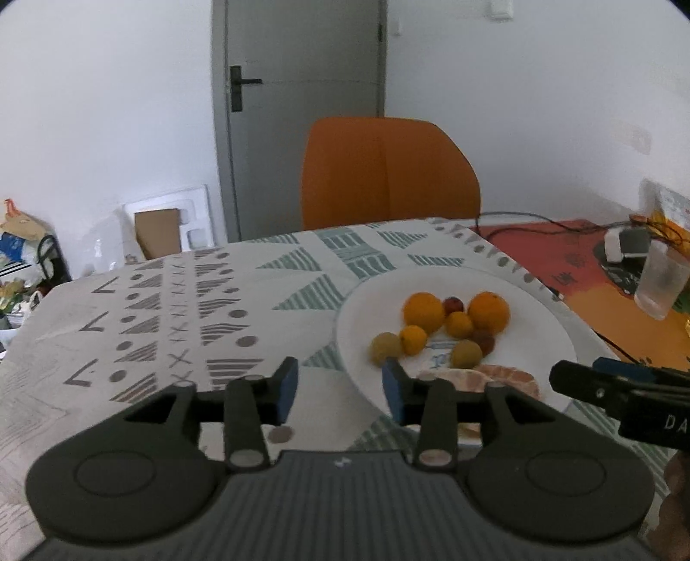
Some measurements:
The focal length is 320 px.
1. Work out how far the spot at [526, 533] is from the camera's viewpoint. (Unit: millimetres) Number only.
34
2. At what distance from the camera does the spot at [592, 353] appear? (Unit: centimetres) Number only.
25.0
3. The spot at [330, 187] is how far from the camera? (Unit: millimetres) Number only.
657
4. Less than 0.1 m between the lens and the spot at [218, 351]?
no
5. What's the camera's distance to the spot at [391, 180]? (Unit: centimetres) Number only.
75.9
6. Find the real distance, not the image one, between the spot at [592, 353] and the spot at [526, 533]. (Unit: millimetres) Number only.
314
